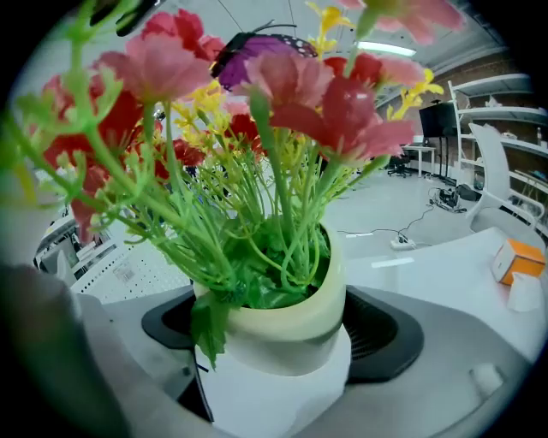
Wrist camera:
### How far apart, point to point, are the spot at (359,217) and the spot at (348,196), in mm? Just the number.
764

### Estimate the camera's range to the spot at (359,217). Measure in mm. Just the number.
1249

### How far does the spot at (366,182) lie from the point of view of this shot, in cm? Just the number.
235.3

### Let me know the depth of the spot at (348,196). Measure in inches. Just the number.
73.5

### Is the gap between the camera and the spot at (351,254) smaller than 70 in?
Yep

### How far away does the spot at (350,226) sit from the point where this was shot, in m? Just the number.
1.150

